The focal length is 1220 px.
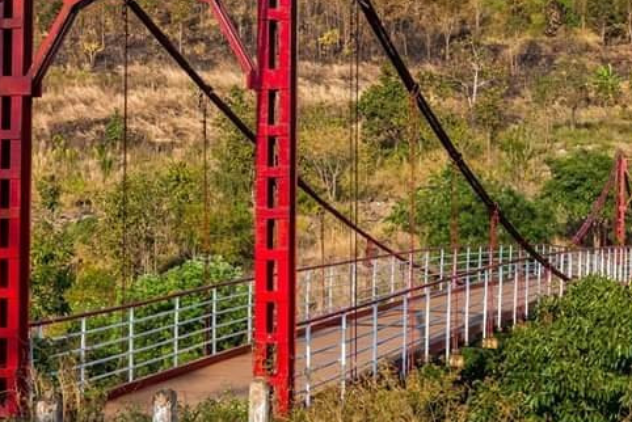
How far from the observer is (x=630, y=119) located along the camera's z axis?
147ft

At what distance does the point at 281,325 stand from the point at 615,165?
77.1 feet

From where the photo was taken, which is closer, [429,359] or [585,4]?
[429,359]

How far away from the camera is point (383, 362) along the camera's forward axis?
12.0 meters

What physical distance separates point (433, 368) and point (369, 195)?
2300 centimetres

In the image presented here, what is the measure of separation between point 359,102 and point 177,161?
7447mm

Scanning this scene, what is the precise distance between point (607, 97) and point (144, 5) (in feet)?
62.6

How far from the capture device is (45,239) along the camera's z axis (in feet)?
70.0

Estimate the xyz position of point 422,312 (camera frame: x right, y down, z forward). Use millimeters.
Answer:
(1641, 1557, 18886)

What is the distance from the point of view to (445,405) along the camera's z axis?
11.7 metres

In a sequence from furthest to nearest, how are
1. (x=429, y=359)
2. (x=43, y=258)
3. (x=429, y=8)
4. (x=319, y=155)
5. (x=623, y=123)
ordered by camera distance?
1. (x=429, y=8)
2. (x=623, y=123)
3. (x=319, y=155)
4. (x=43, y=258)
5. (x=429, y=359)

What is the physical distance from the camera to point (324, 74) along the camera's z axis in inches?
1749

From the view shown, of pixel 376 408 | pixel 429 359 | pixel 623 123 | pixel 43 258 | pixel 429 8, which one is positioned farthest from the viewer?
pixel 429 8

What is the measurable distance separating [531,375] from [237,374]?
3.69 meters

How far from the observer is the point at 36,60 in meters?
10.6

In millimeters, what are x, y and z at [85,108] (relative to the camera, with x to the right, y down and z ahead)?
(-7553, -3381, 40049)

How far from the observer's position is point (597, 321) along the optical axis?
573 inches

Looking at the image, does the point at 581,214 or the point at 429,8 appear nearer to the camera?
the point at 581,214

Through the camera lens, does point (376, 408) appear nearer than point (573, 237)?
Yes

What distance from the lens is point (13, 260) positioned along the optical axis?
10.6m

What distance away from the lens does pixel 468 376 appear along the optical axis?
15.9 metres

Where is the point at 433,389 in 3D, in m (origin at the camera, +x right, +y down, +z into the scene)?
(1.10, 1.67, 11.53)

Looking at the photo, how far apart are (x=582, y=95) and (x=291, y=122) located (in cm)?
3764
